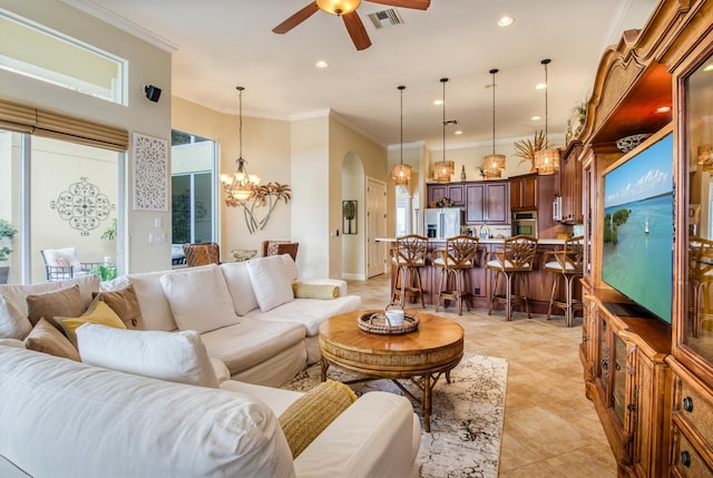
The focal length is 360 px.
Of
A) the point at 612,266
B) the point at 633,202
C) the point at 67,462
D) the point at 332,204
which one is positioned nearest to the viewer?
the point at 67,462

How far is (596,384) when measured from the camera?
2.37m

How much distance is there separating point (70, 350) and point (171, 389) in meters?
0.96

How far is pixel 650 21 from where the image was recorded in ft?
4.05

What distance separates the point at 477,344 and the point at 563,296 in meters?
1.95

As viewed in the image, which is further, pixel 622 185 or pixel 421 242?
pixel 421 242

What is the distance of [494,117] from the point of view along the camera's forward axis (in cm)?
680

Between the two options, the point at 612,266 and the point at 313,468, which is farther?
the point at 612,266

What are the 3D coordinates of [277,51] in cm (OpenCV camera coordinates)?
(-94, -223, 430)

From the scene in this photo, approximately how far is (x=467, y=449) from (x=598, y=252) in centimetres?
168

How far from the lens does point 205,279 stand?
2.77 metres

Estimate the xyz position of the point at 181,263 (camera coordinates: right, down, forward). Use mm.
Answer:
(-2818, 394, 5793)

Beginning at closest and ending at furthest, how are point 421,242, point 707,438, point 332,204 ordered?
1. point 707,438
2. point 421,242
3. point 332,204

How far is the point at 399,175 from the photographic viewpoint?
231 inches

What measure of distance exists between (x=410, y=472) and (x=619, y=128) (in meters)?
2.22

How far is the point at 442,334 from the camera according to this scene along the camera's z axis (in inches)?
90.5

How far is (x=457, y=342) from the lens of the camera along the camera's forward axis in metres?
2.18

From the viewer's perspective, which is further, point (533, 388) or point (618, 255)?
point (533, 388)

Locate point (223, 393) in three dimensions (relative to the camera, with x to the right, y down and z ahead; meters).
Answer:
(-0.27, 0.31, 0.73)

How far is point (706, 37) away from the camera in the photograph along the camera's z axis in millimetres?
1008

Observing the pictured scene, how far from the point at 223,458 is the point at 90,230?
395 centimetres

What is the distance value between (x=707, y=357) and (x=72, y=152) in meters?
4.62

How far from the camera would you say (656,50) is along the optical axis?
125cm
